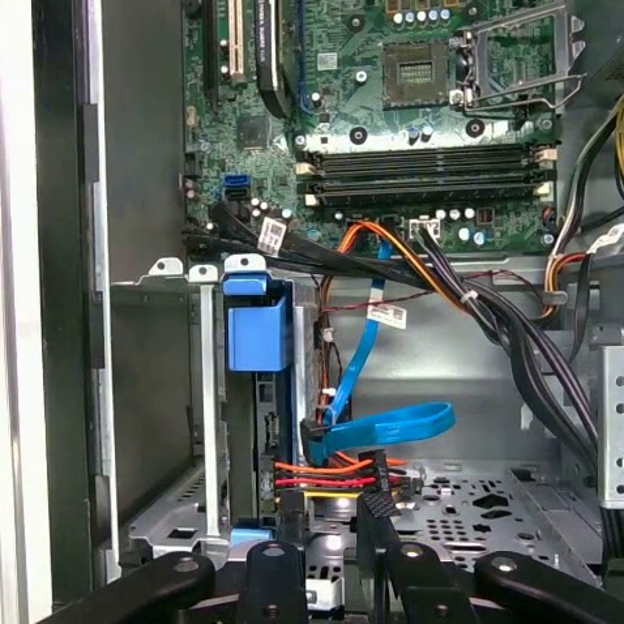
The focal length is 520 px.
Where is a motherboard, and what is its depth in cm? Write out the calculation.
Location: (402, 114)
Edges: (186, 125), (558, 125)
Apparent size = 558 - 186 = 372 px
True size ~ 24.6 cm
Depth = focal length * true size / apparent size = 520 * 24.6 / 372 = 34.4 cm
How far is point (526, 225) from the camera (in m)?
0.33
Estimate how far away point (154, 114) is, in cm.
30.8
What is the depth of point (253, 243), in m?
0.29
